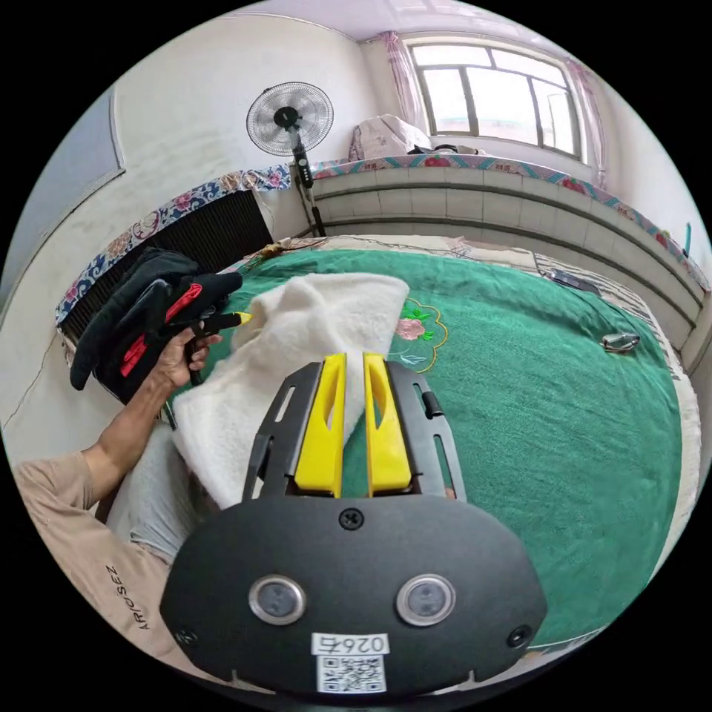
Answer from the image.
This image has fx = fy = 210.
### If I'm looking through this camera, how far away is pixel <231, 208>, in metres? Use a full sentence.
The range from the camera to pixel <231, 208> is 0.872 m.

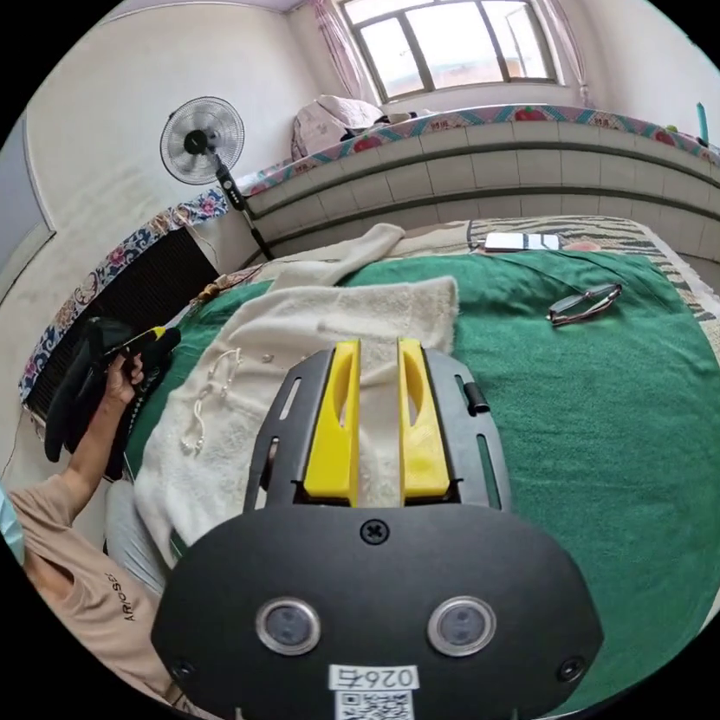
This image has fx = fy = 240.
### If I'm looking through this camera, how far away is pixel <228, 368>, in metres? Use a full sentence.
The range from the camera to pixel <228, 368> is 0.512 m.

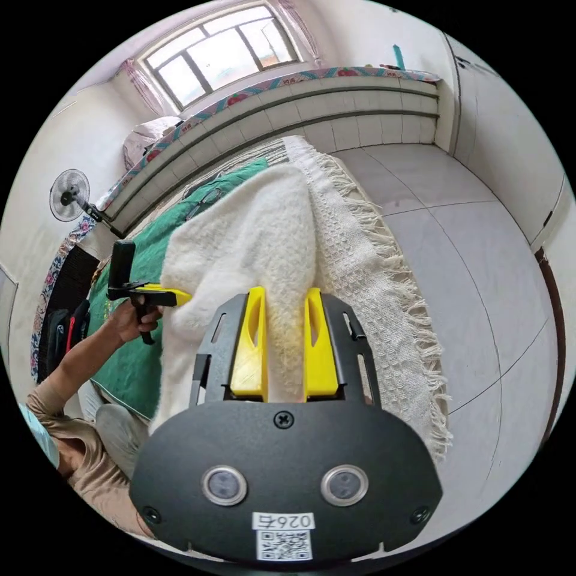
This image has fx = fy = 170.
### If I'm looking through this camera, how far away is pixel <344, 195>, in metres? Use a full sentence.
The range from the camera to pixel <344, 195> is 0.242 m.

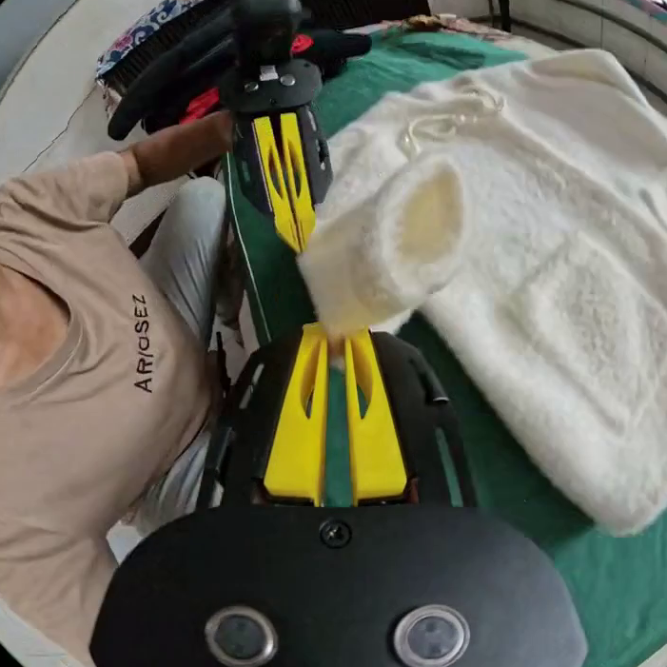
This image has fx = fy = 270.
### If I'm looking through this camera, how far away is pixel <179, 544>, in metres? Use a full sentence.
The range from the camera to pixel <179, 544> is 0.041 m.

